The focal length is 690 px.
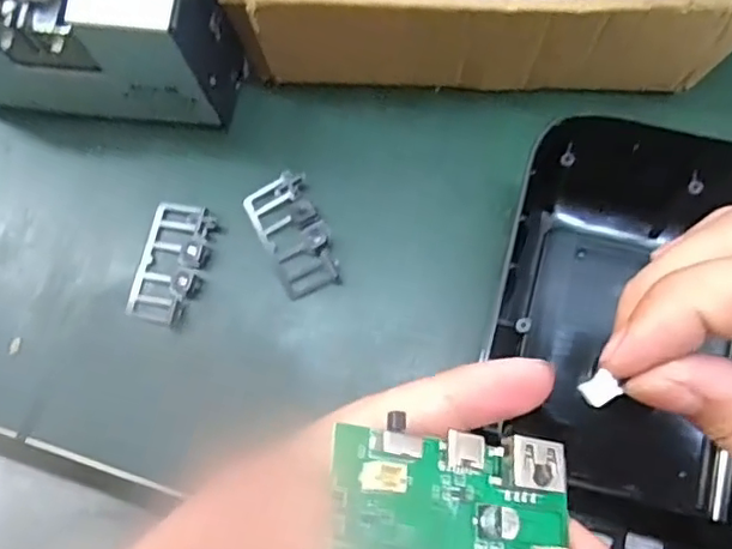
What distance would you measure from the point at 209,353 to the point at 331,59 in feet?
0.452

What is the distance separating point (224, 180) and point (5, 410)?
13.1cm

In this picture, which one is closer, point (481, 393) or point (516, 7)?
point (481, 393)

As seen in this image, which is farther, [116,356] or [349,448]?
[116,356]

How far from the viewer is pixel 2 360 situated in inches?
11.60

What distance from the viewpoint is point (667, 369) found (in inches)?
5.42

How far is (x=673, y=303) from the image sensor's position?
134 mm

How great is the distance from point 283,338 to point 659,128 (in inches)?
7.50

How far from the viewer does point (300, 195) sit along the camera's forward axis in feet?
0.995

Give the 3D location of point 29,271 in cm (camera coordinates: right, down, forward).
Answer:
(-14.6, -0.1, 30.7)

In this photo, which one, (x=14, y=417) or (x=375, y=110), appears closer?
(x=14, y=417)

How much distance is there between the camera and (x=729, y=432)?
14.0 centimetres

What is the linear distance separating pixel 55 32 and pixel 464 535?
229 millimetres

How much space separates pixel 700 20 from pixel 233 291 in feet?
0.704

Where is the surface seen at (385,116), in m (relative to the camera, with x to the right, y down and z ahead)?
(0.009, -0.073, 0.319)

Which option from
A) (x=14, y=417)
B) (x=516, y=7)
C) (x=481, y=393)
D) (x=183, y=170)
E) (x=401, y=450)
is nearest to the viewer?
(x=401, y=450)

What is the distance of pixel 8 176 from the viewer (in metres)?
0.318

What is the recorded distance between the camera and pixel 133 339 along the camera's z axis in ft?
0.962

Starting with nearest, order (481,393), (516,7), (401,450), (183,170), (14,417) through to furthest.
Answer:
(401,450)
(481,393)
(516,7)
(14,417)
(183,170)

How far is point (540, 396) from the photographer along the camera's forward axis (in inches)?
6.16

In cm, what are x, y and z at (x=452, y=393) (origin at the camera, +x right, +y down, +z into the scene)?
(2.0, 2.8, 15.9)

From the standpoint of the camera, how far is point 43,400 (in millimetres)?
288

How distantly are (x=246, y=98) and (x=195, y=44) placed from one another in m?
0.055
